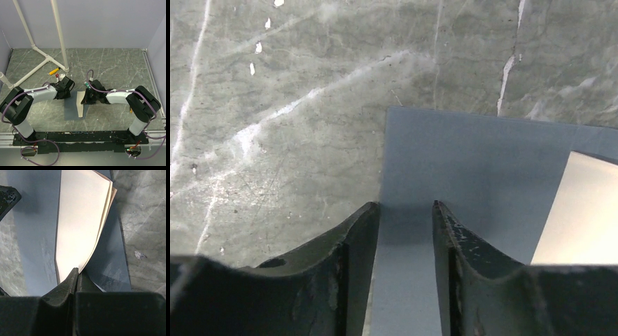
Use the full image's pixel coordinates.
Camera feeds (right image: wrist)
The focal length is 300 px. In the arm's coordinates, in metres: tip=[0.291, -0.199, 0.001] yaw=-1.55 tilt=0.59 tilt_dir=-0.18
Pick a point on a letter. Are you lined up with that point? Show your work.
Letter: at (606, 213)
Where the gripper would land: (402, 201)
Offset right in the image ≈ 0.112 m
Offset up in the image ≈ -0.010 m
Image right, in the arm's axes = (cos(yaw), sin(yaw)) = (cos(-1.55), sin(-1.55)) = (0.021, -1.000)
Image up, in the arm's axes = (-sin(yaw), cos(yaw)) = (1.000, 0.021)
Move = offset right × image right + offset up × image up = 0.112 × (0.021, -1.000) + (-0.010) × (1.000, 0.021) = (-0.008, -0.112) m
New position = tip + move = (0.291, -0.199) + (-0.008, -0.112) = (0.283, -0.311) m
Distance to move = √((-0.008)² + (-0.112)²) = 0.112 m
Lined up (within 0.02 m)? 0.112 ≥ 0.02, so no
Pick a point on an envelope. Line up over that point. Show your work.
Envelope: at (497, 161)
Where the gripper would land: (402, 201)
Offset right in the image ≈ 0.047 m
Offset up in the image ≈ 0.020 m
Image right, in the arm's axes = (cos(yaw), sin(yaw)) = (cos(-1.55), sin(-1.55)) = (0.021, -1.000)
Image up, in the arm's axes = (-sin(yaw), cos(yaw)) = (1.000, 0.021)
Move = offset right × image right + offset up × image up = 0.047 × (0.021, -1.000) + 0.020 × (1.000, 0.021) = (0.021, -0.047) m
New position = tip + move = (0.291, -0.199) + (0.021, -0.047) = (0.312, -0.246) m
Distance to move = √(0.021² + (-0.047)²) = 0.051 m
Lined up already (within 0.02 m)? 0.051 ≥ 0.02, so no
